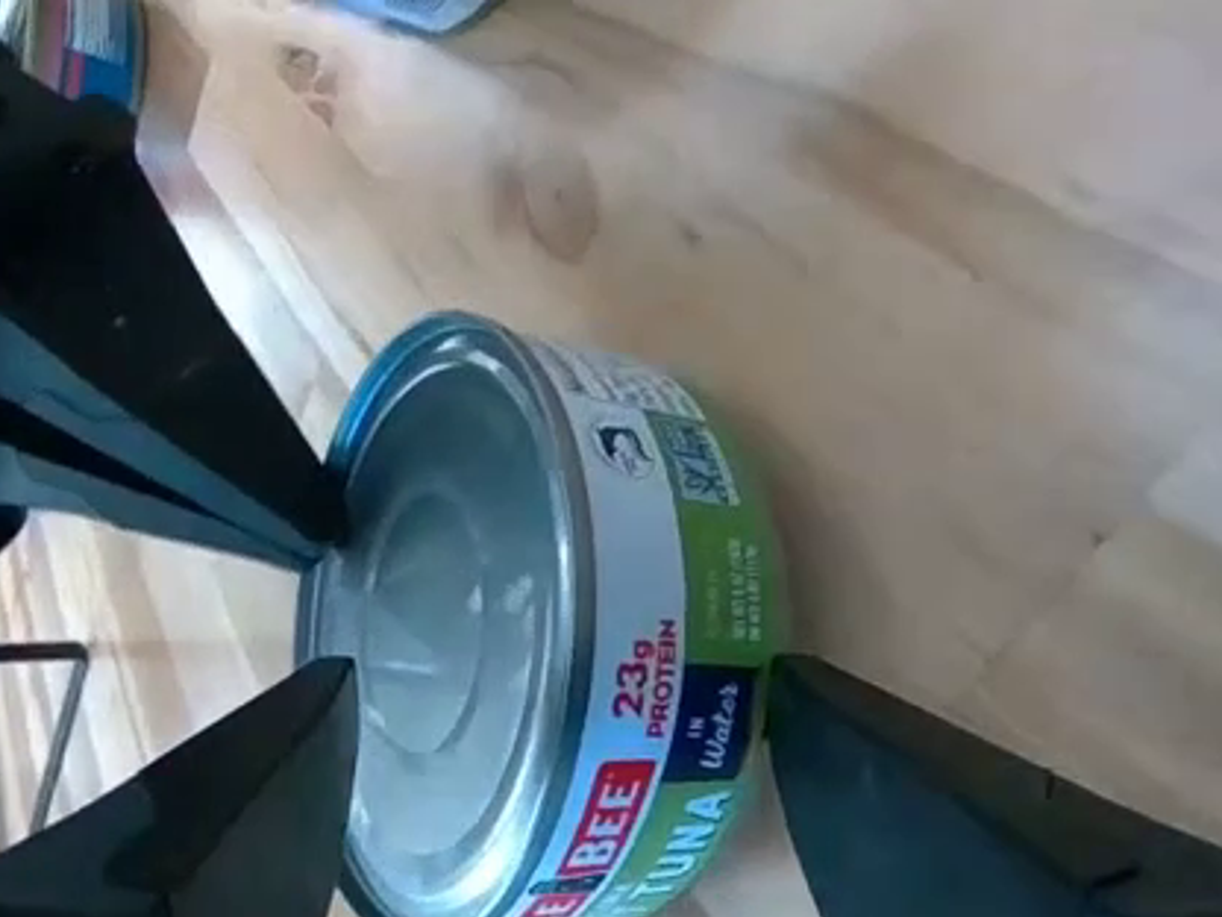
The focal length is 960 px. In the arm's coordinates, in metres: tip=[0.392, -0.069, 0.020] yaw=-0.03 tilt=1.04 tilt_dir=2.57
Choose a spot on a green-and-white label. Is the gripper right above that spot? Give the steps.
Green-and-white label: pixel (718, 603)
Spot straight below the gripper: (573, 703)
Error right in the image ~ 0.010 m
Error up in the image ~ 0.011 m
Image right, in the arm's axes = (cos(yaw), sin(yaw)) = (cos(-0.03), sin(-0.03)) = (1.000, -0.030)
Image up, in the arm's axes = (-sin(yaw), cos(yaw)) = (0.030, 1.000)
Move = error right * image right + error up * image up = 0.010 * (1.000, -0.030) + 0.011 * (0.030, 1.000) = (0.010, 0.011) m
New position = tip + move = (0.392, -0.069) + (0.010, 0.011) = (0.402, -0.058) m
Length of the move = sqrt(0.010**2 + 0.011**2) = 0.015 m
Lined up (within 0.02 m)? 0.015 < 0.02, so yes
